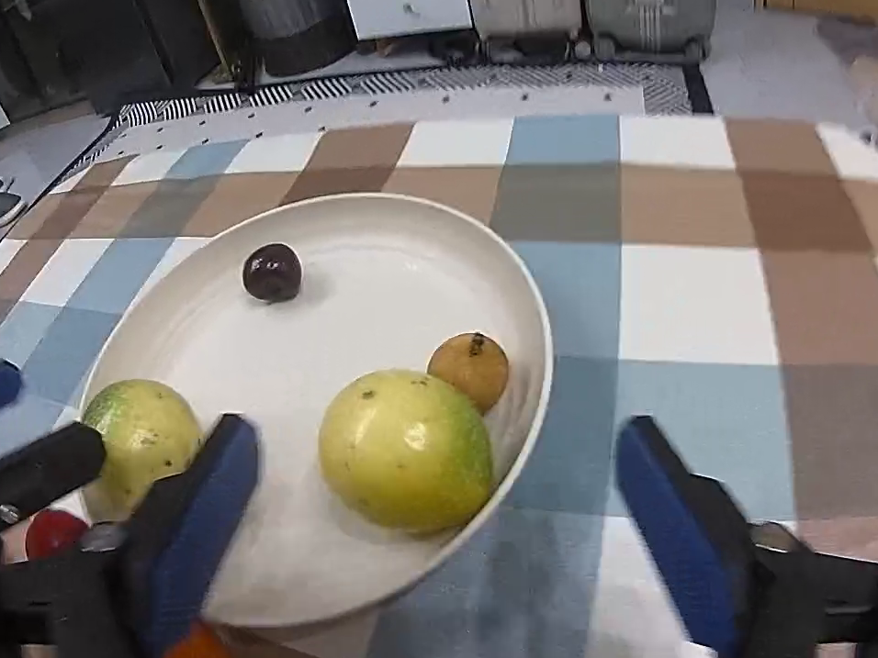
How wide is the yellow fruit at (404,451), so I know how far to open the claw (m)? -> About 0.053 m.
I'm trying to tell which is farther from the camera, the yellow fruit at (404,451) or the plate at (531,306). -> The plate sits farther back.
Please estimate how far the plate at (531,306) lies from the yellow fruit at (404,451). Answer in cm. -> I'd say 7.8 cm.
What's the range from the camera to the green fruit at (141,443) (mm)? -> Roughly 160 mm.
